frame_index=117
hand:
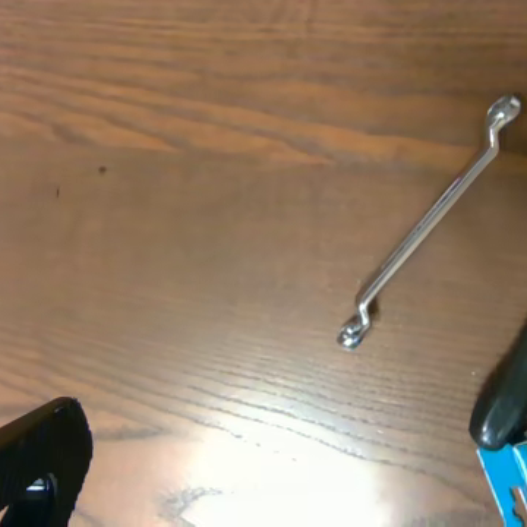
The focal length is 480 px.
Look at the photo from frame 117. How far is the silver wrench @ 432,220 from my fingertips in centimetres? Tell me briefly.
My estimate: 20 cm.

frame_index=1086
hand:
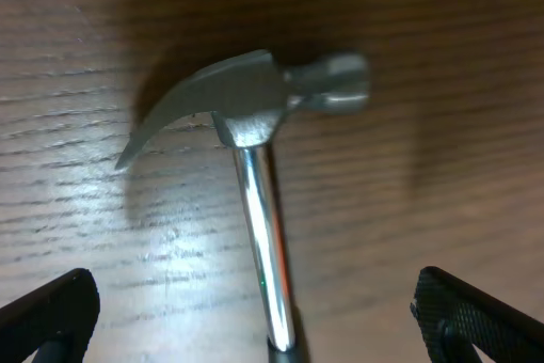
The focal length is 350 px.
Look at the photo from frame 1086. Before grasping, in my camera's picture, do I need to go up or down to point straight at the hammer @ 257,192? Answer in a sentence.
It's up.

